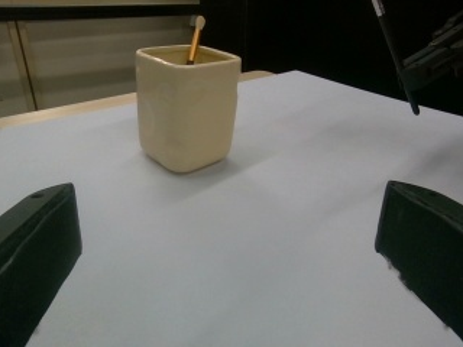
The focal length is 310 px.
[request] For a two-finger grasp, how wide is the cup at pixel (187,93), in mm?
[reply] roughly 96 mm
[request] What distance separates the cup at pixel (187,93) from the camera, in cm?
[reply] Around 26.6 cm.
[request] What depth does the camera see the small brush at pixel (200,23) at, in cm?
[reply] Maybe 32.8 cm.
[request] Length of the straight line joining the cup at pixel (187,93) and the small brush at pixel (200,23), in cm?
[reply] About 10.9 cm apart.
